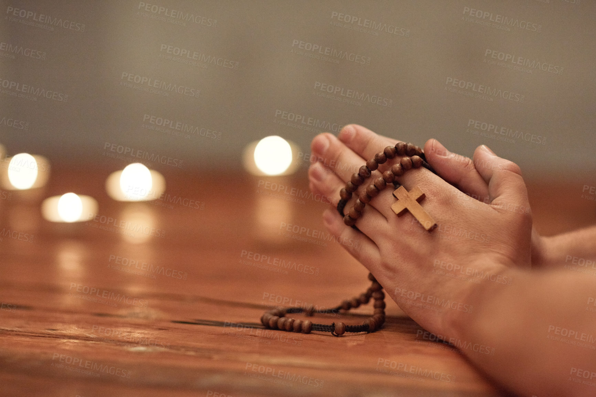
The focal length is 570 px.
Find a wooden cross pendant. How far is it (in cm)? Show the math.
Pixel: (412, 205)
Edge pixels: (395, 189), (433, 226)
Apparent span = sqrt((433 - 395)**2 + (226 - 189)**2) = 53 px
Actual span ~ 3.9 cm
Depth = focal length * actual span / apparent span = 570 * 3.9 / 53 = 41.9 cm
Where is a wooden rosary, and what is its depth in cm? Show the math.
Pixel: (350, 218)
Edge pixels: (307, 333), (414, 145)
Apparent span = sqrt((414 - 307)**2 + (333 - 145)**2) = 216 px
Actual span ~ 16.3 cm
Depth = focal length * actual span / apparent span = 570 * 16.3 / 216 = 43.0 cm
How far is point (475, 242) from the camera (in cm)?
38.9
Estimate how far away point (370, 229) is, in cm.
45.2
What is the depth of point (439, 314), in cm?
38.0
